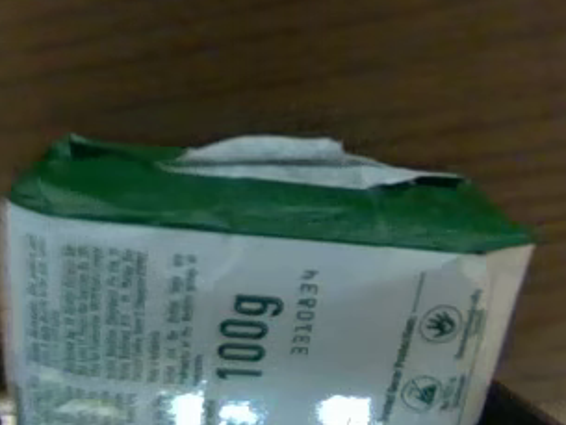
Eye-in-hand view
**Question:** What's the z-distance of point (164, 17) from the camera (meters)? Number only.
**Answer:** 0.077

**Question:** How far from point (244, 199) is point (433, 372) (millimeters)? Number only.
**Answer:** 27

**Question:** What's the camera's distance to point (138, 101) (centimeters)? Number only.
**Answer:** 8.0

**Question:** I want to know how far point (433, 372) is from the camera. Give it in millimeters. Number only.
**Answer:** 65

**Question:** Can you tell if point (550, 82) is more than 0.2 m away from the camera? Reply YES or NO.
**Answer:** NO

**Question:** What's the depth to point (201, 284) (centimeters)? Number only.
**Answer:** 6.0

